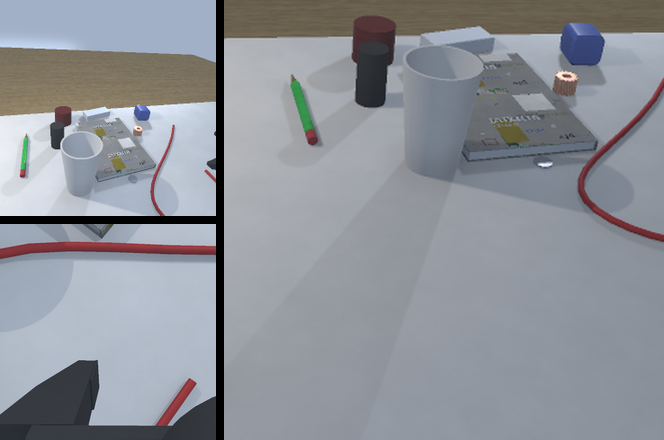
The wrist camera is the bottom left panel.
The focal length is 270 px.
The depth of pixel (167,224) is twenty-one centimetres.
The depth of pixel (7,312) is twenty centimetres.
The depth of pixel (139,253) is twenty centimetres.
The depth of pixel (165,266) is twenty centimetres.
The depth of pixel (123,270) is twenty centimetres.
The depth of pixel (180,273) is twenty centimetres.
